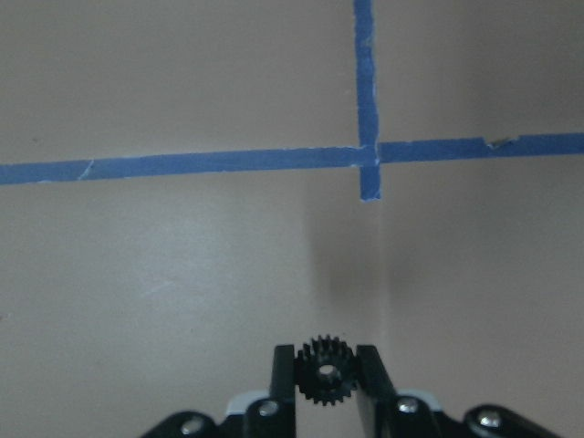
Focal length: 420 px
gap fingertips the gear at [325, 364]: 1 centimeter.
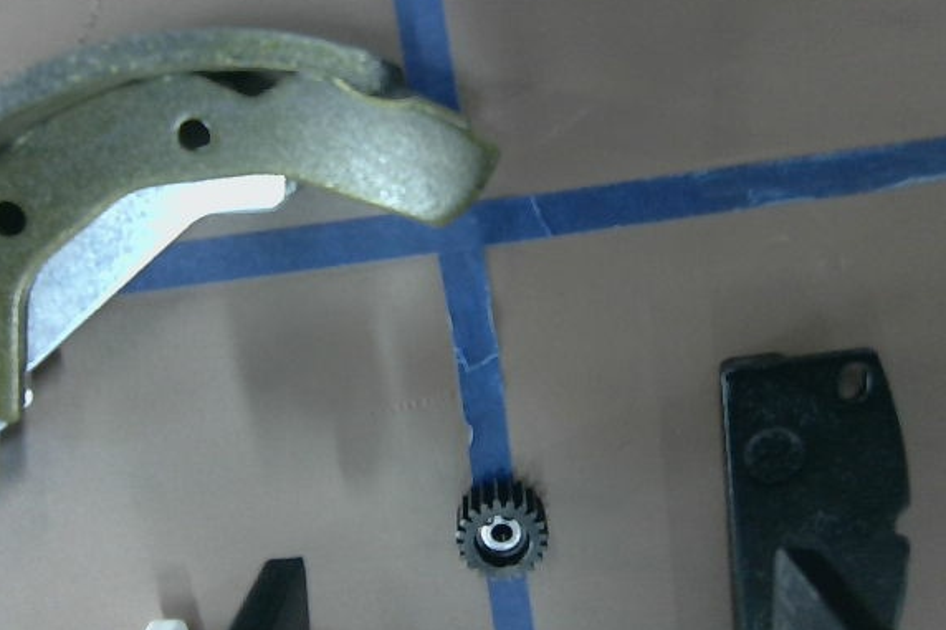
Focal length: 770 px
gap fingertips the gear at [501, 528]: 2 centimeters.
